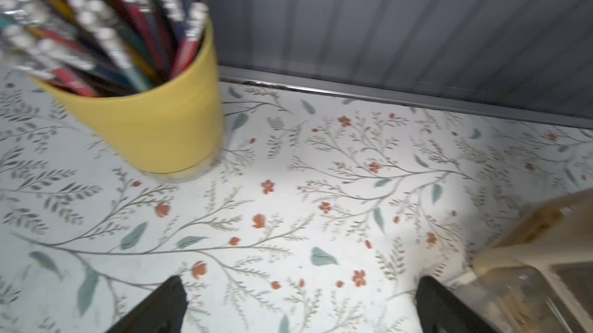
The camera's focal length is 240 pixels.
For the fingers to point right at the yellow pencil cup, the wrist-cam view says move up.
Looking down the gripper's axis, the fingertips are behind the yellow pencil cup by 10 cm.
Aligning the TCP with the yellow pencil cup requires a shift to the left.
